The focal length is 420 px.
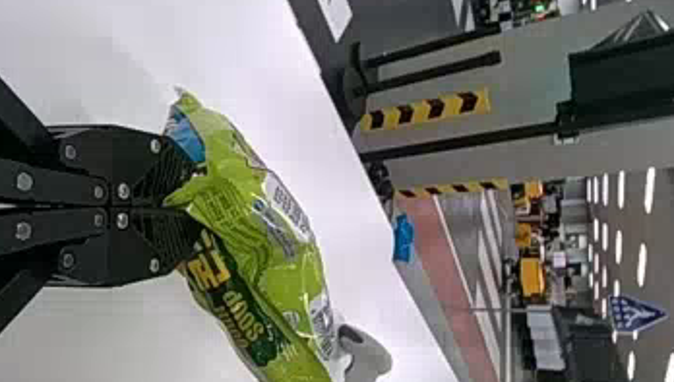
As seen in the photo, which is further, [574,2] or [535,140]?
[574,2]

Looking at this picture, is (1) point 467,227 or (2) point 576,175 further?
(1) point 467,227

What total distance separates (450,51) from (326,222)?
2773mm

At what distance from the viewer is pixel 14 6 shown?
0.292 m

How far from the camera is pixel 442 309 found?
13.541ft

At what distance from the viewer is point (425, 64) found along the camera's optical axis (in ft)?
10.392

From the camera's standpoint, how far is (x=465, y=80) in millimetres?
2618

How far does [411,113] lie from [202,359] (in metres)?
2.335

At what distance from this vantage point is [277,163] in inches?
21.67

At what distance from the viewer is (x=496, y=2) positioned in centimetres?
928.1

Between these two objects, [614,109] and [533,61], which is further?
[533,61]

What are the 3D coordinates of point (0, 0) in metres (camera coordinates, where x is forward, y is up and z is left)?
(0.285, 0.128, 0.226)

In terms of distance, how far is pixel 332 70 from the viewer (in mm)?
2475

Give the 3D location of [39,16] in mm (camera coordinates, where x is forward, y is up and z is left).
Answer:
(306, 126, 215)

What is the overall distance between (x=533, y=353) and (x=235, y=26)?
11.579m

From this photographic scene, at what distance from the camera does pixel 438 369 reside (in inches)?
50.51

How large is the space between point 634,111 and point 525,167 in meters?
1.194

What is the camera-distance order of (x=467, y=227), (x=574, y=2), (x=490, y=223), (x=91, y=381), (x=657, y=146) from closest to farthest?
(x=91, y=381)
(x=657, y=146)
(x=467, y=227)
(x=490, y=223)
(x=574, y=2)

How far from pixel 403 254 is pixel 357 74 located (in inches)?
51.10

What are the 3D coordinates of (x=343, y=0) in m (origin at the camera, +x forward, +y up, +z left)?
(2.727, 1.217, -0.043)

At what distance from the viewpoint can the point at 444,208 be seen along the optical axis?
4.570 metres

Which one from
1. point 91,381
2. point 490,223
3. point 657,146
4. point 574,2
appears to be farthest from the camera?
point 574,2

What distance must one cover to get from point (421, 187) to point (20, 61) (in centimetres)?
278.4
